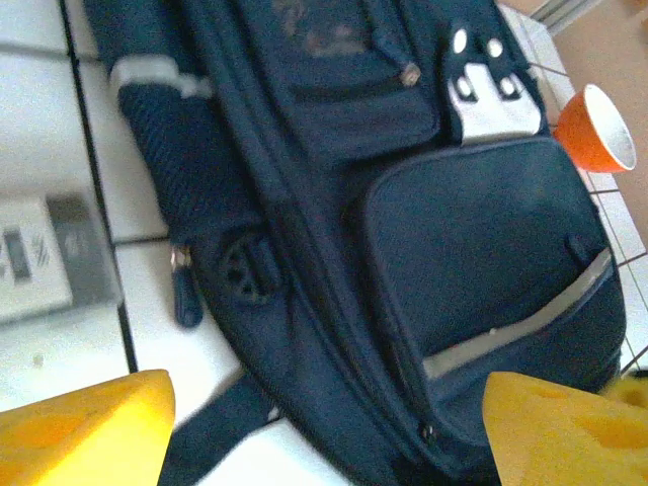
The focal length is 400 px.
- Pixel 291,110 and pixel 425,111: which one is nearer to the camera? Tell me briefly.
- Pixel 291,110, by the look of it.
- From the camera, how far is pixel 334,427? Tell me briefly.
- 18.7 centimetres.
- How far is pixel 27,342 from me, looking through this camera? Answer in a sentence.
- That's 15.4 centimetres.
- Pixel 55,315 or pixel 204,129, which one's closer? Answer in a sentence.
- Pixel 55,315 is closer to the camera.
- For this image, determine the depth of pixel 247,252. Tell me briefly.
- Roughly 18.5 centimetres from the viewpoint.
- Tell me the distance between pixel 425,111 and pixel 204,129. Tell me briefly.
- Just about 14.3 centimetres.
